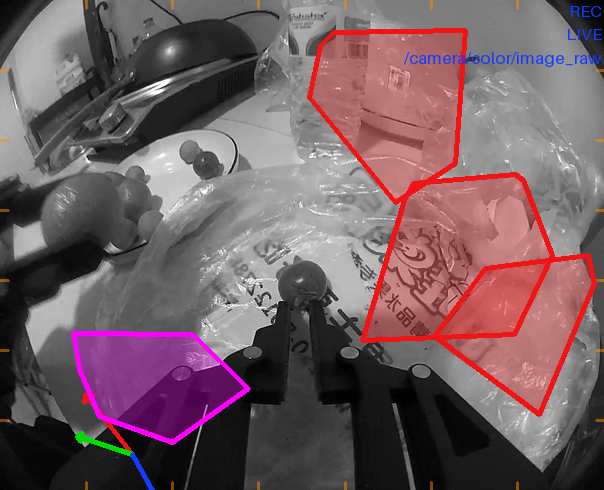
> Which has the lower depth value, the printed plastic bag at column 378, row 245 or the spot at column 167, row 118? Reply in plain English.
The printed plastic bag at column 378, row 245.
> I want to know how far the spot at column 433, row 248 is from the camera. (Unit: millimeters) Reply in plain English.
It's 155 millimeters away.
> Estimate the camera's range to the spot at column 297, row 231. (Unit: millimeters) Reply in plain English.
Approximately 165 millimeters.
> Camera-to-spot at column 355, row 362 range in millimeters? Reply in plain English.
It's 72 millimeters away.
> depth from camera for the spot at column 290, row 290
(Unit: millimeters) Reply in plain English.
About 124 millimeters.
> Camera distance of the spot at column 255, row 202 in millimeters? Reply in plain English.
Looks like 144 millimeters.
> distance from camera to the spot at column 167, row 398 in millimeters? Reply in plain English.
About 51 millimeters.
